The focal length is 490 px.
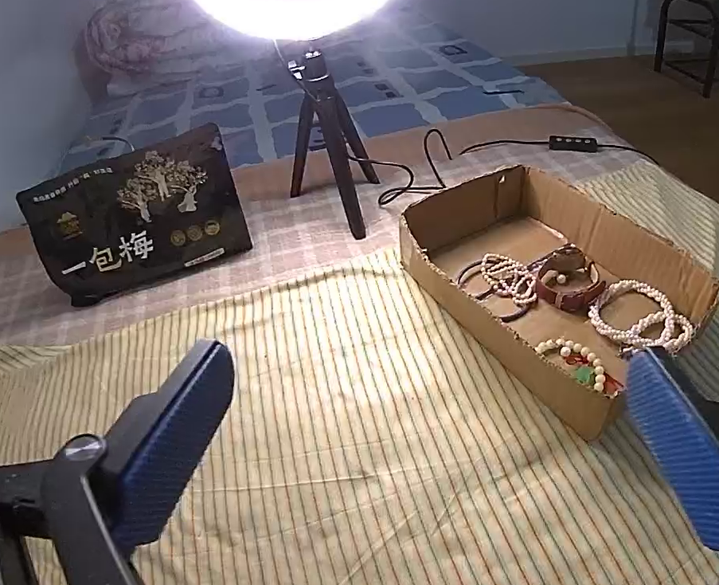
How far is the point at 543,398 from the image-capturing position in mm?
346

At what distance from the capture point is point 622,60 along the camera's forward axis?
72.44 inches

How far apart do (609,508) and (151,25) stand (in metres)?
1.257

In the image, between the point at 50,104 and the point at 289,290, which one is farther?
the point at 50,104

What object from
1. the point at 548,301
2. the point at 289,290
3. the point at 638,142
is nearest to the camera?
the point at 548,301

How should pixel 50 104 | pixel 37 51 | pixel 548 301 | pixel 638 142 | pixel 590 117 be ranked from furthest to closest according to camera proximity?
pixel 638 142 → pixel 50 104 → pixel 37 51 → pixel 590 117 → pixel 548 301

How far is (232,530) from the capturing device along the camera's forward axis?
31.2 cm

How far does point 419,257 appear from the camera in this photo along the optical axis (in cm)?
41.3

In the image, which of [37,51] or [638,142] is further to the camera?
[638,142]

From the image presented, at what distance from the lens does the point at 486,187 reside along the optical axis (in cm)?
48.7

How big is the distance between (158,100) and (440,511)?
3.467ft

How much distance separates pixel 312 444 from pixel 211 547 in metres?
0.112

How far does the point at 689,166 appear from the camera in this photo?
116.4cm

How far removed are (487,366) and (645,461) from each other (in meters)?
0.148

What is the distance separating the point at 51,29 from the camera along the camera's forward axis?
2.734 feet

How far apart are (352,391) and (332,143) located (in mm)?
269

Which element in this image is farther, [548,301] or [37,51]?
[37,51]

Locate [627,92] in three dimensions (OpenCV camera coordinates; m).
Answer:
(1.019, -0.742, 1.563)

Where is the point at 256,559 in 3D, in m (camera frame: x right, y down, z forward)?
(-0.074, 0.183, 0.296)

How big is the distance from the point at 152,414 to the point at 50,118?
105.3cm

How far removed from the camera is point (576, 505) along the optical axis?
290 mm

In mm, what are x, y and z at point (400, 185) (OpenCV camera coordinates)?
(50, -134, 606)

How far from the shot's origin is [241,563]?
0.294m
